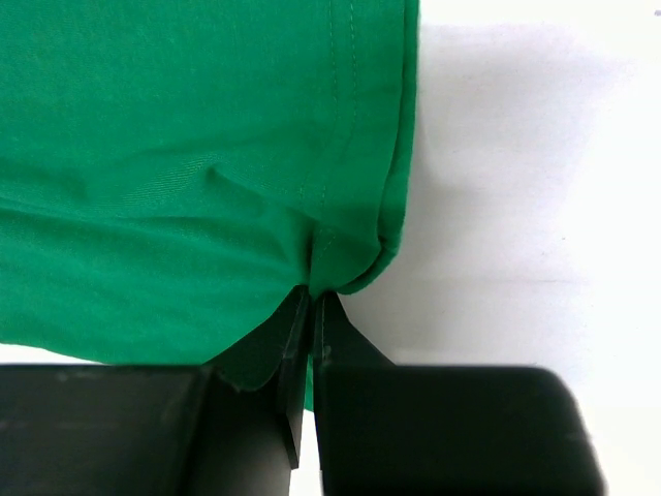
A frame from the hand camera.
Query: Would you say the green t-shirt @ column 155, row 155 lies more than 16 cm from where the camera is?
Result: No.
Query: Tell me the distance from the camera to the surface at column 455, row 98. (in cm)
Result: 11.6
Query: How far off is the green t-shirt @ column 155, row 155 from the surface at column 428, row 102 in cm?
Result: 8.7
